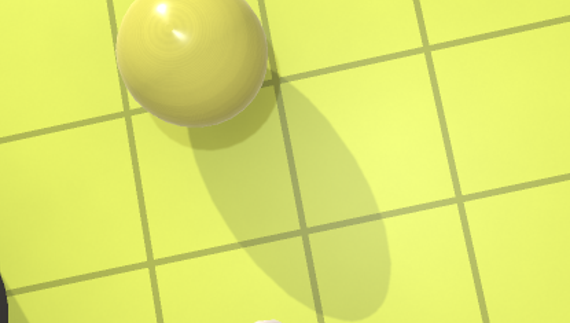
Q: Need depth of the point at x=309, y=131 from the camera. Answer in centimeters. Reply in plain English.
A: The camera is 23.1 cm from the point at x=309, y=131.
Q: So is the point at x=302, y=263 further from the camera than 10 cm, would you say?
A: Yes
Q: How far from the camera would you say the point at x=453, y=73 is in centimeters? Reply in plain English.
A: The point at x=453, y=73 sits about 22.6 cm away.
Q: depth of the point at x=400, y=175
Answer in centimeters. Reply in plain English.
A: Around 22.4 cm.
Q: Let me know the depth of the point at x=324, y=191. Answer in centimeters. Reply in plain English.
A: About 22.7 cm from the camera.
